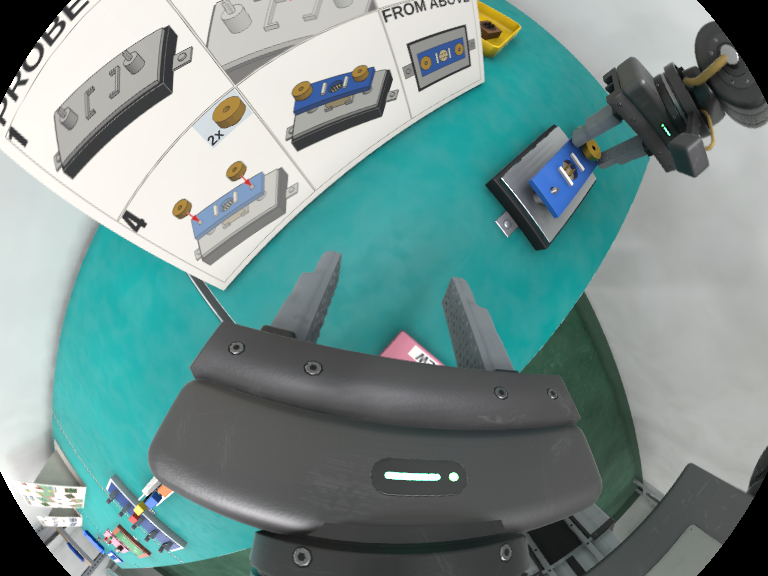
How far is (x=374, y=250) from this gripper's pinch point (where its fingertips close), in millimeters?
107

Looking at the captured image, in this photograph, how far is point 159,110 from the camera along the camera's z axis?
0.09 metres

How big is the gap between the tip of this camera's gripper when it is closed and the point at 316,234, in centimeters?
13.1

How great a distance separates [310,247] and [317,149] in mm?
97

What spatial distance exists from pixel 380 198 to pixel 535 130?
248 mm

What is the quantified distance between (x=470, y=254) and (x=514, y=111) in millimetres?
224

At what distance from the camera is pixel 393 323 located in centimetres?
25.8

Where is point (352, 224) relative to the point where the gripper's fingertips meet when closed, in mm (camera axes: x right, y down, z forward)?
(-38, -58, 99)

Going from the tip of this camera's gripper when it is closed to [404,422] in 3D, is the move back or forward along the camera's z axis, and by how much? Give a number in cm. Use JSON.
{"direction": "back", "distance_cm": 10.2}

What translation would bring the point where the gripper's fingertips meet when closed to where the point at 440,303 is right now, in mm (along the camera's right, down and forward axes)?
(52, 22, 108)

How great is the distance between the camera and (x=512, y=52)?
25.9 centimetres

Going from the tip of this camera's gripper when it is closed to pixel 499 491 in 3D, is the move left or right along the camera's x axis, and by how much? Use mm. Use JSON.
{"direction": "right", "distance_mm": 17}

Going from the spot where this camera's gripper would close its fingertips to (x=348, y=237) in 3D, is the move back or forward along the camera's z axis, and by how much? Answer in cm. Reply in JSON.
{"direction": "forward", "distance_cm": 9.9}

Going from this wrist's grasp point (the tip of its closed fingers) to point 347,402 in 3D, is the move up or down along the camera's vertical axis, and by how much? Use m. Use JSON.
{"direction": "down", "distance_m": 0.031}

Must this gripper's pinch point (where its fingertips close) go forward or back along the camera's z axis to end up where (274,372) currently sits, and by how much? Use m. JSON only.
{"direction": "back", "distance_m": 0.099}

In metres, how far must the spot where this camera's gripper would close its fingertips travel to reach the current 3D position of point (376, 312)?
0.11

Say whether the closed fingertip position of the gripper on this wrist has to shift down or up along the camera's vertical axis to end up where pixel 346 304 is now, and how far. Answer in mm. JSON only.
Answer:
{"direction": "down", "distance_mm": 22}

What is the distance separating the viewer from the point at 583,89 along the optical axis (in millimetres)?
272

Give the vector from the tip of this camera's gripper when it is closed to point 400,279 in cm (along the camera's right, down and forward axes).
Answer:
(1.0, -0.3, 10.4)

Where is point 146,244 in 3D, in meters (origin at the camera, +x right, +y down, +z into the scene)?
(-0.195, -0.036, 0.145)
